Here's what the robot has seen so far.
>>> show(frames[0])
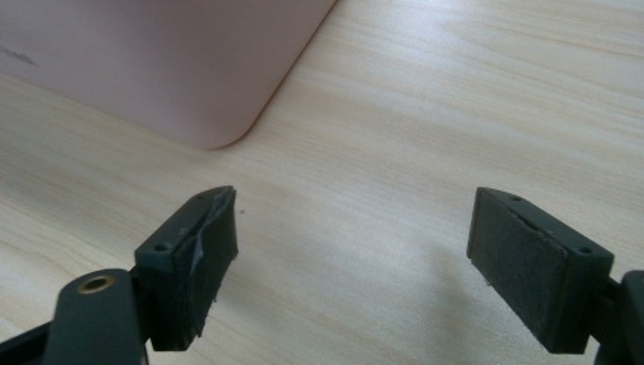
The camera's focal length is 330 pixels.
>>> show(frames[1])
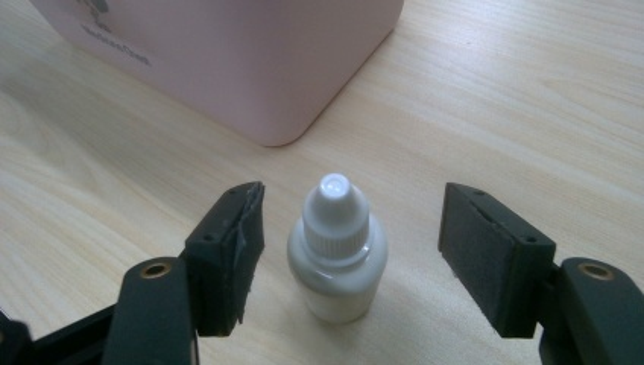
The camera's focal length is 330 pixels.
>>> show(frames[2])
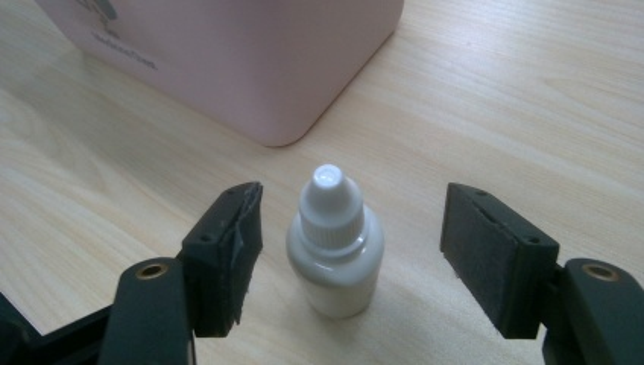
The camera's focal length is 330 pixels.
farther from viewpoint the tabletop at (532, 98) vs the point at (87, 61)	The point at (87, 61).
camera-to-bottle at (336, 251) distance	9 cm.
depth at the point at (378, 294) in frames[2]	14 cm.
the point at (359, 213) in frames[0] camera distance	13 cm.
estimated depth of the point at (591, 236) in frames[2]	15 cm.
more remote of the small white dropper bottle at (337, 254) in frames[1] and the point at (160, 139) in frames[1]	The point at (160, 139) in frames[1].
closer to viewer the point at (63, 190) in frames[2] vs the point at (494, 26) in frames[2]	The point at (63, 190) in frames[2].
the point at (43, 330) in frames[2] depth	15 cm.
